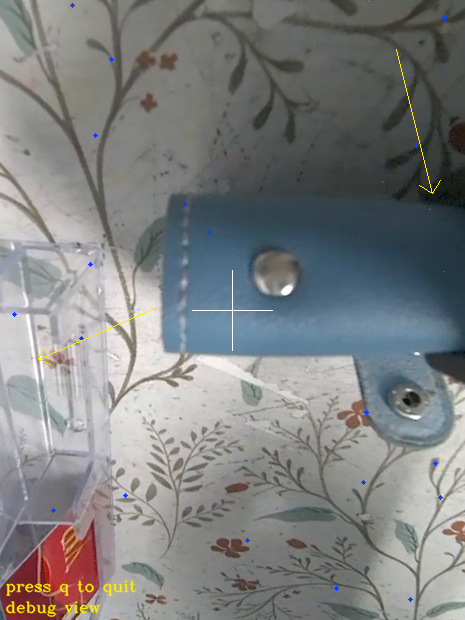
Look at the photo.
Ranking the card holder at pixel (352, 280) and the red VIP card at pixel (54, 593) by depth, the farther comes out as the red VIP card.
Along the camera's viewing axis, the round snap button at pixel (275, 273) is 74 mm out.
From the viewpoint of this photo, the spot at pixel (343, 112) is 125 mm away.
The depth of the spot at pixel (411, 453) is 208 mm.
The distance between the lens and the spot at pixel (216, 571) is 266 mm.
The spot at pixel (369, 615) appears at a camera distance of 292 mm.
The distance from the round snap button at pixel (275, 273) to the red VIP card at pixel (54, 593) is 203 mm.
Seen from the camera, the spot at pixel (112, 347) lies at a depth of 173 mm.
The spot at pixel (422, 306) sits 77 mm from the camera.
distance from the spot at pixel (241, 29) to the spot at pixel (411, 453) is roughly 163 mm
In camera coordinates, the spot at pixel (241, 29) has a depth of 112 mm.
